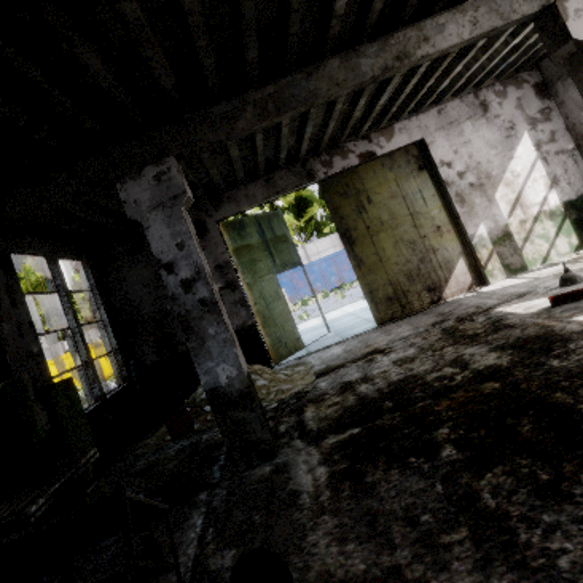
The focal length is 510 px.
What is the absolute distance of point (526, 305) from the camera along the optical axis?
31.0 ft

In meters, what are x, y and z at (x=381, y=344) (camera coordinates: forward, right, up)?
(10.73, 1.73, -0.97)

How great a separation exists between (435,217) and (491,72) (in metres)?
3.54

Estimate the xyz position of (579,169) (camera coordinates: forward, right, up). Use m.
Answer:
(12.85, 6.80, 3.04)

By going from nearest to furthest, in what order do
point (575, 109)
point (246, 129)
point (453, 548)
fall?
point (453, 548) → point (246, 129) → point (575, 109)

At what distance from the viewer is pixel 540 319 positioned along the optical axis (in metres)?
8.18

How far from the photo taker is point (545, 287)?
10.3 metres

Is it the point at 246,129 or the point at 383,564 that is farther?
the point at 246,129

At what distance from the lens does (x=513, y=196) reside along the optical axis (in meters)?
12.8

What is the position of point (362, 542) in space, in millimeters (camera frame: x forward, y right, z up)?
(4020, 476, -1767)

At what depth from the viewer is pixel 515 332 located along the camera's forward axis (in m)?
8.01

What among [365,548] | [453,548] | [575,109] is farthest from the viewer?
[575,109]

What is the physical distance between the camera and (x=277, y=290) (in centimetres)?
1383

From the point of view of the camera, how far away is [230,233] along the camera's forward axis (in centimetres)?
1302

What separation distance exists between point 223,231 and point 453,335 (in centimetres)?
618

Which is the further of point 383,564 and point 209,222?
point 209,222

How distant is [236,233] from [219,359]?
23.9 feet

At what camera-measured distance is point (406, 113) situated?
12.2 meters

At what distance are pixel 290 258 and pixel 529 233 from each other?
5978 millimetres

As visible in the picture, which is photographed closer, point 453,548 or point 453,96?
point 453,548

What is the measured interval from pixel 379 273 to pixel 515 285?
9.71 ft

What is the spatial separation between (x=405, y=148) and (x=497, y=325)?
5.90 meters

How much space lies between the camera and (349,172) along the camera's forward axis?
12891 mm
